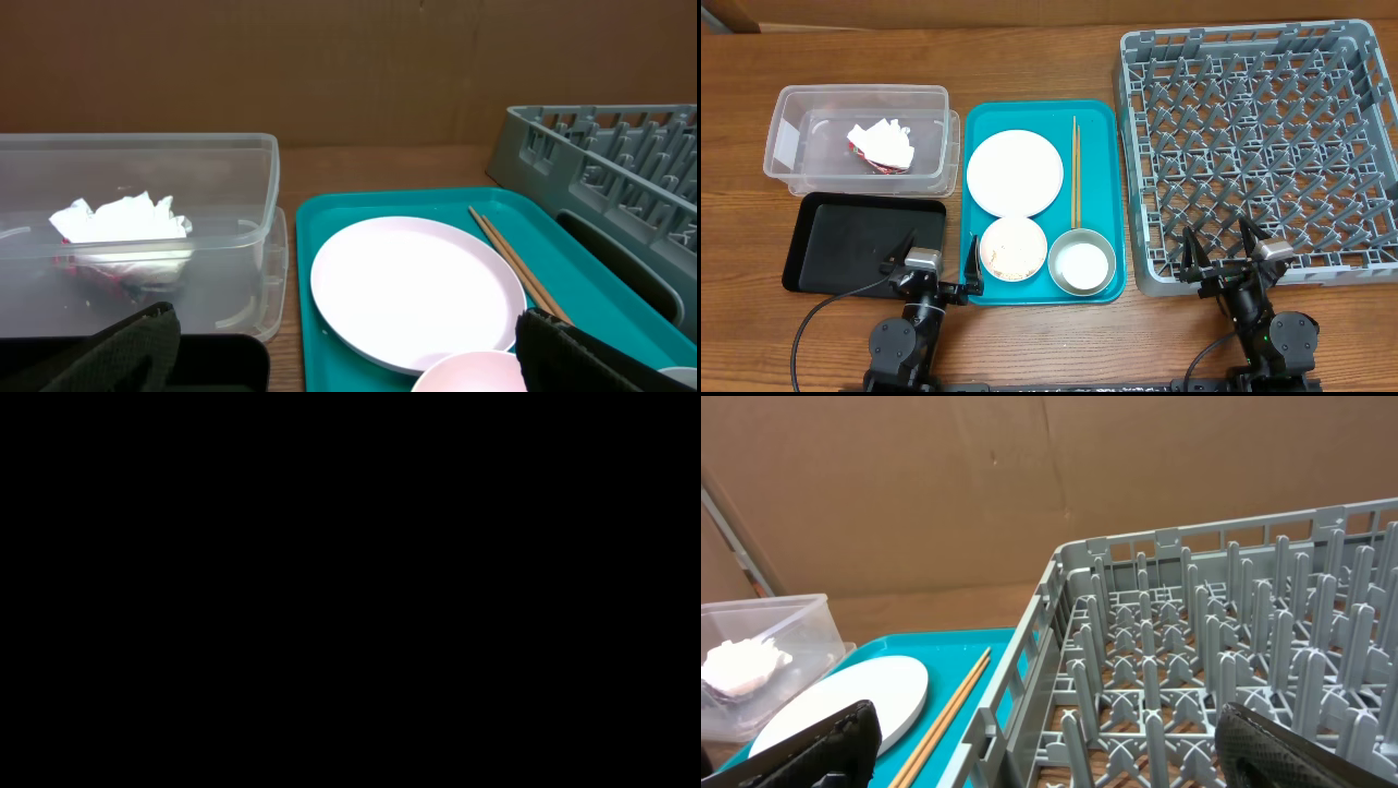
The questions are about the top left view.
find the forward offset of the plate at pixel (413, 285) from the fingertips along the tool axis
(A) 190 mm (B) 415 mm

A

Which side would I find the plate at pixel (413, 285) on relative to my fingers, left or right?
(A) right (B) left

A

